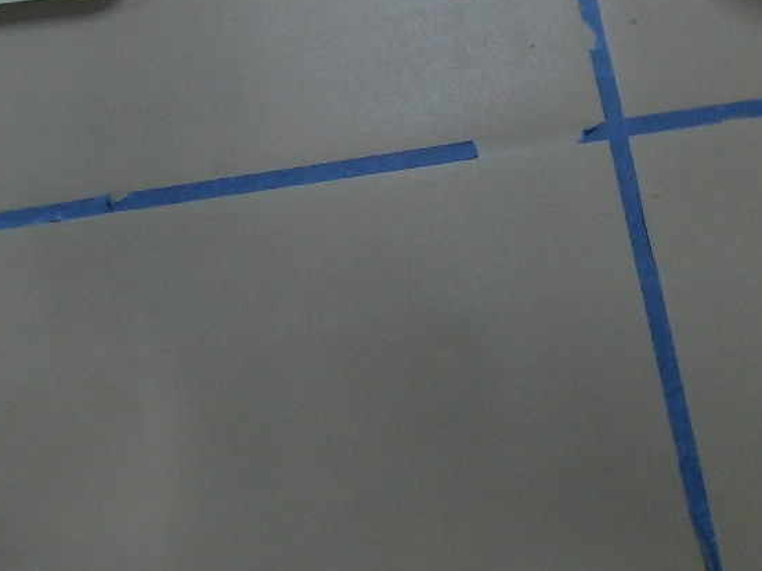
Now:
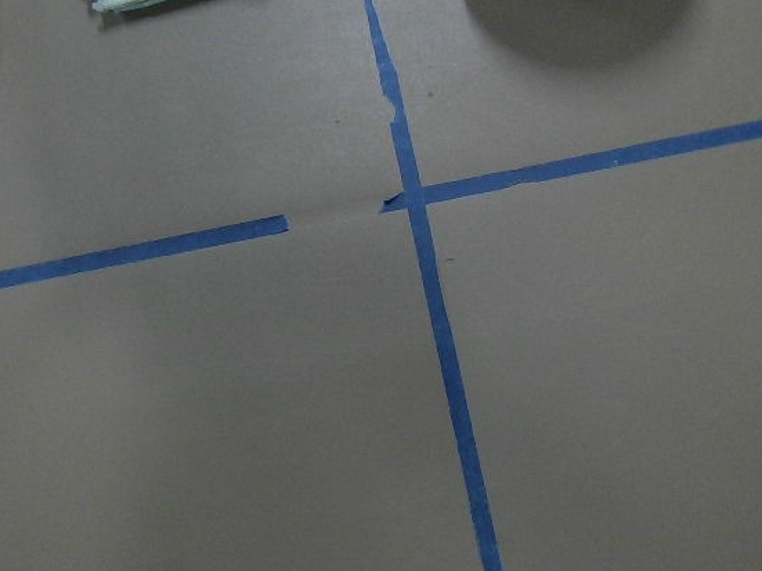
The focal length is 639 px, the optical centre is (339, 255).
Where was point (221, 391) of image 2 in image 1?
[403, 323]
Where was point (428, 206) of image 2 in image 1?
[631, 139]
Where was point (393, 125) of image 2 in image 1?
[593, 52]
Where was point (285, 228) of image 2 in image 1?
[474, 155]
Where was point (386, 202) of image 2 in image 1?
[585, 132]
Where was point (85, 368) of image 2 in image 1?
[256, 291]
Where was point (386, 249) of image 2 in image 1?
[585, 182]
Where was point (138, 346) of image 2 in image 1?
[314, 271]
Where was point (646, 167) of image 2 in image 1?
out of view
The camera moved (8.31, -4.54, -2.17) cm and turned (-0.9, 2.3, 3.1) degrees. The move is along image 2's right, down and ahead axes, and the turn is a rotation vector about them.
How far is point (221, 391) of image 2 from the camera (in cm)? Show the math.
In image 1: (403, 323)
Lens distortion: small
Corrected for the turn = (403, 323) rotated by (0.9, -2.3, -3.1) degrees = (380, 310)
Shift in x = 380 - 221 = 159 px
Pixels from centre = 380 - 339 = 41 px
Depth = (focal length × move right - pixels from centre × move ahead) / shift = (639 × 8.31 - 41 × (-2.17)) / 159 = (5310.09 - (-88.97)) / 159 = 5399.06 / 159 = 34.0 cm
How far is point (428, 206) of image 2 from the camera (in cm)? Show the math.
In image 1: (631, 139)
Lens distortion: small
Corrected for the turn = (631, 139) rotated by (0.9, -2.3, -3.1) degrees = (595, 116)
Shift in x = 595 - 428 = 167 px
Pixels from centre = 595 - 339 = 256 px
Depth = (focal length × move right - pixels from centre × move ahead) / shift = (639 × 8.31 - 256 × (-2.17)) / 167 = (5310.09 - (-555.52)) / 167 = 5865.61 / 167 = 35.1 cm
